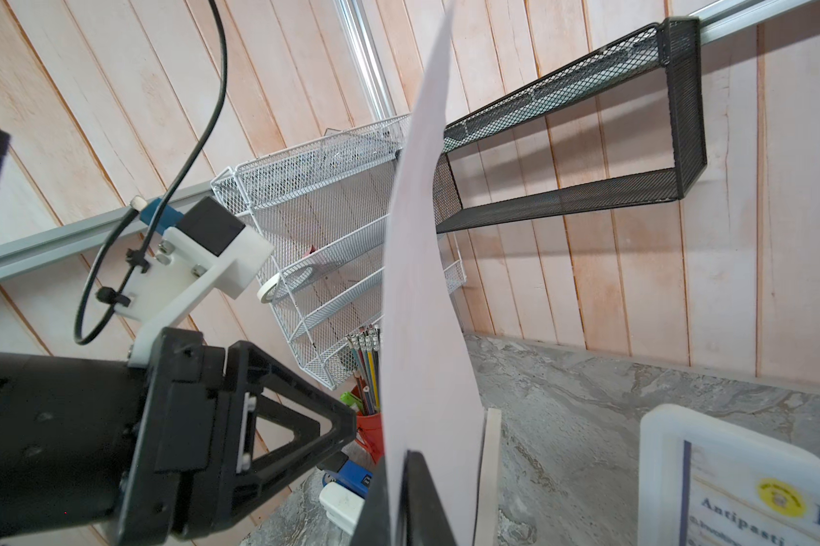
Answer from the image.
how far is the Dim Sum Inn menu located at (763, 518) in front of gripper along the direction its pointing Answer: 0.022 metres
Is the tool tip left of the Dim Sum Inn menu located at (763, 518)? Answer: yes
